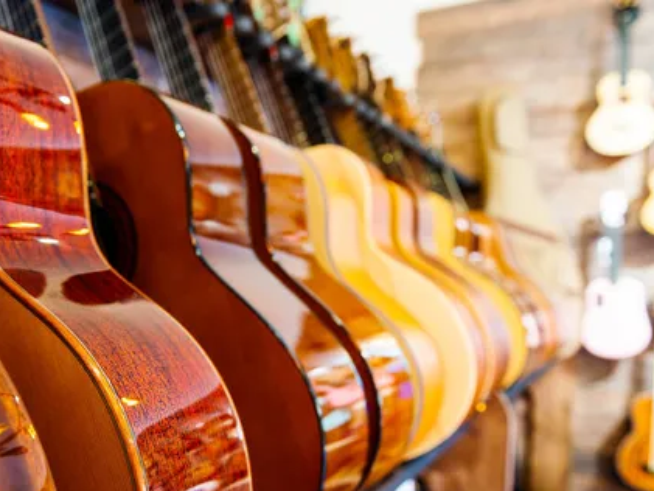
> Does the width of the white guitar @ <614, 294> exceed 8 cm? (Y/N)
Y
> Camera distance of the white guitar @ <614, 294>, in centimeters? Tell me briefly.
From where the picture was taken, the white guitar @ <614, 294> is about 320.4 cm away.
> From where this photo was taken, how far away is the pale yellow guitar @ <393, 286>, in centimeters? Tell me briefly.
The z-distance from the camera to the pale yellow guitar @ <393, 286> is 147.2 cm.
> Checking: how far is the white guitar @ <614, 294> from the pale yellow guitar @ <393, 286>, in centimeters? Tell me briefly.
The straight-line distance between the white guitar @ <614, 294> and the pale yellow guitar @ <393, 286> is 196.9 cm.
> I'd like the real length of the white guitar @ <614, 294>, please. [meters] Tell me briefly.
Tip to tip, the white guitar @ <614, 294> measures about 0.541 m.
